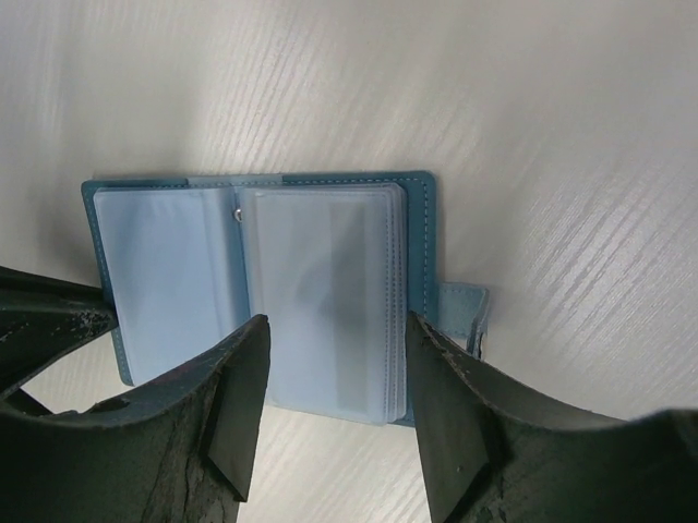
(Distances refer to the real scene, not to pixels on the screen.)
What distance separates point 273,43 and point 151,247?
0.317ft

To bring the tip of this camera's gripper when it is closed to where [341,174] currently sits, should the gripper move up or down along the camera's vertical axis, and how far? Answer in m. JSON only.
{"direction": "up", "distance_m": 0.053}

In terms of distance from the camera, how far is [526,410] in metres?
0.072

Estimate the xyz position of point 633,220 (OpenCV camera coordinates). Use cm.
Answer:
(8.8, -1.4, 13.2)

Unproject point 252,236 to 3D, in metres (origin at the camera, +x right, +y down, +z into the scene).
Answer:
(-0.038, -0.011, 0.167)

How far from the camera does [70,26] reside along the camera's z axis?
0.179m

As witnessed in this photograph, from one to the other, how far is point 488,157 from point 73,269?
0.207m

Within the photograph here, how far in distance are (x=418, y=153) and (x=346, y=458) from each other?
138 millimetres

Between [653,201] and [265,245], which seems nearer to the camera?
[653,201]

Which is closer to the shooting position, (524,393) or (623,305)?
(524,393)

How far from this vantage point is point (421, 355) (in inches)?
4.67

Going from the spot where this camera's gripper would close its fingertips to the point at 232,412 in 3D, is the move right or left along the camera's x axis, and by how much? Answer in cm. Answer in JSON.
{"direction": "left", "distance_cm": 2.2}

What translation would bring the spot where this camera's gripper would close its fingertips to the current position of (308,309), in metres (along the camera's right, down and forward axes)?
(-0.012, -0.002, 0.020)

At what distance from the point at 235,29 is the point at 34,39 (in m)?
0.102

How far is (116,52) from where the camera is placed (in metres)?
0.175

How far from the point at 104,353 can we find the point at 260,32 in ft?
0.598

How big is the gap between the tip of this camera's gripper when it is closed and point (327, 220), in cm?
3.7

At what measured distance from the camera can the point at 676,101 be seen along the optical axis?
0.120 m

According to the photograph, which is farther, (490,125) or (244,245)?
(244,245)

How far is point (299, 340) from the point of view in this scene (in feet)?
0.569

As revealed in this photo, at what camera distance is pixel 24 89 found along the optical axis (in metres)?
0.196

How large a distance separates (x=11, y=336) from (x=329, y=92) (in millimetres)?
161

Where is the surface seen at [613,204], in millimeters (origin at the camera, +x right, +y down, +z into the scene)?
(83, -19, 132)

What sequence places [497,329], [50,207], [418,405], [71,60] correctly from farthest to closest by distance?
[50,207]
[71,60]
[497,329]
[418,405]

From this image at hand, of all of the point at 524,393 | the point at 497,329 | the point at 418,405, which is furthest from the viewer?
the point at 497,329

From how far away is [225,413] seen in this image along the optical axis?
88mm

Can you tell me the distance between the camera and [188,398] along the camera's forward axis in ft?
0.252
